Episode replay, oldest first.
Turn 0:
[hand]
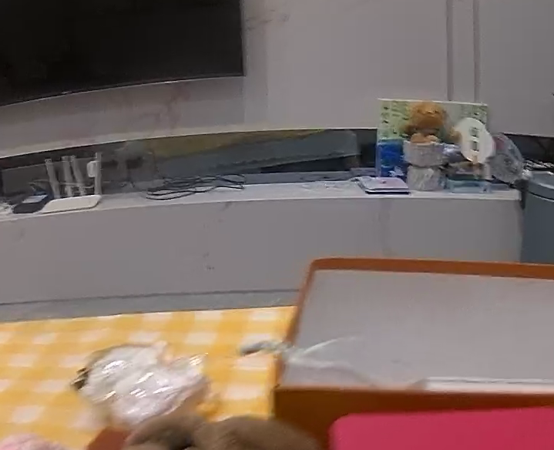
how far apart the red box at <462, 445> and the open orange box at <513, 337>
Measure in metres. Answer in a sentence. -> They're about 0.27 metres apart.
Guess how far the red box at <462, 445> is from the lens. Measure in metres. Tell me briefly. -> Roughly 0.23 metres.
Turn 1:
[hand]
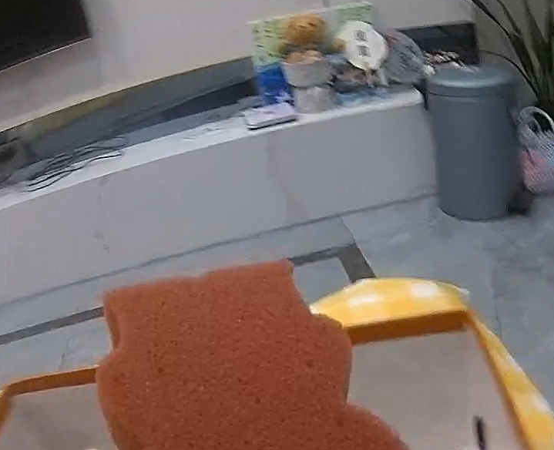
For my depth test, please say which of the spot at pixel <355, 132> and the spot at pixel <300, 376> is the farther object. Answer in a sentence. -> The spot at pixel <355, 132> sits farther back.
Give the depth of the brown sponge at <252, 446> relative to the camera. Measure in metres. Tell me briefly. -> Depth: 0.11 metres.
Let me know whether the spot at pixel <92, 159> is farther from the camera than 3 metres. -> no
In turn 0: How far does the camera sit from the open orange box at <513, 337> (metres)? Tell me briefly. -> Roughly 0.47 metres from the viewpoint.
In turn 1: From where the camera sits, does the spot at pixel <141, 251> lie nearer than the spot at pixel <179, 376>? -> no
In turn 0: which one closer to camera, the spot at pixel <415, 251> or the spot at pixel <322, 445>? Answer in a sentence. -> It's the spot at pixel <322, 445>.
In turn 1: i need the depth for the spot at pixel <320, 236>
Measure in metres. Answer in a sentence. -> It's about 1.63 metres away.
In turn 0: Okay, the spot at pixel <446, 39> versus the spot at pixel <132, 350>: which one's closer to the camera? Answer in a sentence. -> That's the spot at pixel <132, 350>.
